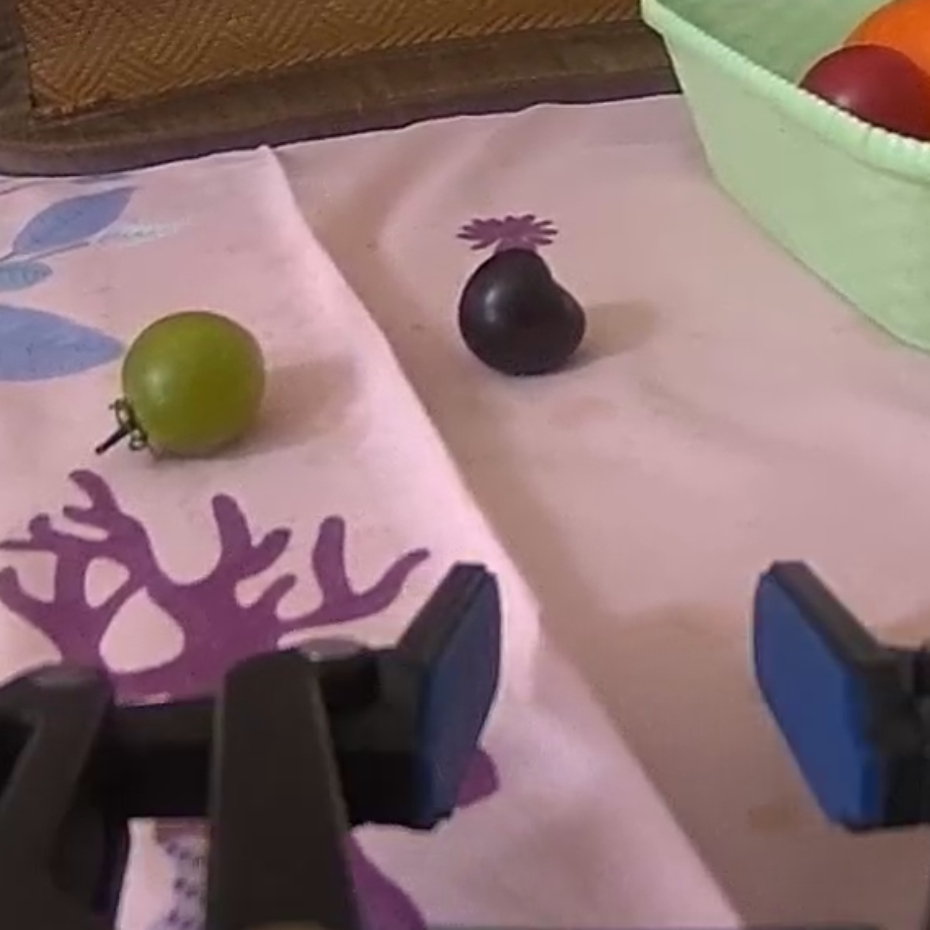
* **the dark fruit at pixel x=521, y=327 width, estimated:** 2.2cm
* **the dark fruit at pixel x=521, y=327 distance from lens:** 24.7cm
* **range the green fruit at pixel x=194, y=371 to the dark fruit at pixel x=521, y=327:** 6.7cm
